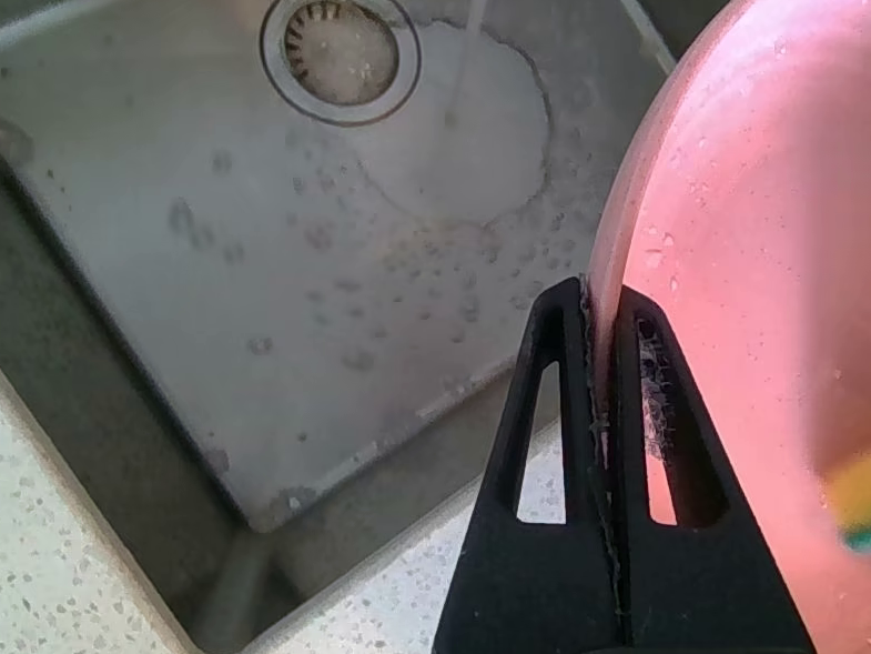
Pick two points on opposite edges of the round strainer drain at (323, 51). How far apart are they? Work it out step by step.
Actual size ~ 11.2 cm
Edge pixels: (262, 51), (418, 51)
Apparent size = 418 - 262 = 156 px
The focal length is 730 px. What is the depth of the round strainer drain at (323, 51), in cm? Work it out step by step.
Distance from the camera = focal length * actual size / apparent size = 730 * 11.2 / 156 = 52.4 cm
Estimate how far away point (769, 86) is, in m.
0.17
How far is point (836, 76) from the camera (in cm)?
18.3
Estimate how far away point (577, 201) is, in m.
0.57
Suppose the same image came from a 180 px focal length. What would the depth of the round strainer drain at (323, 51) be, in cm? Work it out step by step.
Distance from the camera = focal length * actual size / apparent size = 180 * 11.2 / 156 = 12.9 cm
